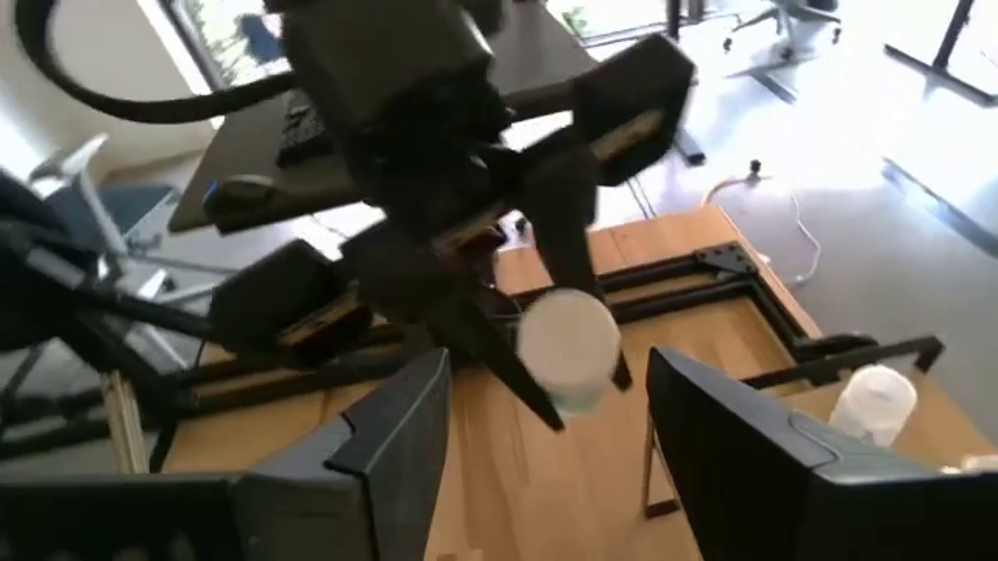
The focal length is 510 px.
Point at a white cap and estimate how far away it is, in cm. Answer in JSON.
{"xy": [569, 334], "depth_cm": 13.4}
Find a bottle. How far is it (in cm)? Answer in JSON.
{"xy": [878, 398], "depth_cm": 28.2}
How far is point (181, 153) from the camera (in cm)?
303.5
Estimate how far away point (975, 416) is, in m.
1.264
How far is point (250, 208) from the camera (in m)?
0.818
